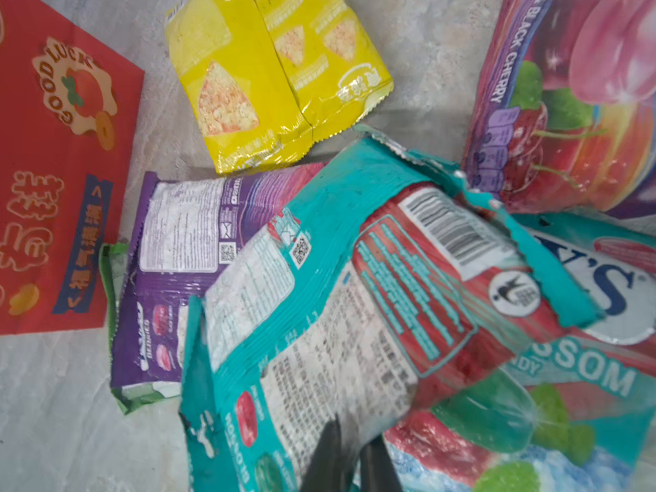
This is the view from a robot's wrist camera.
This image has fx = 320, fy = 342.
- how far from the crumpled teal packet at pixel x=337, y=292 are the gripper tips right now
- Approx. 0.042 m
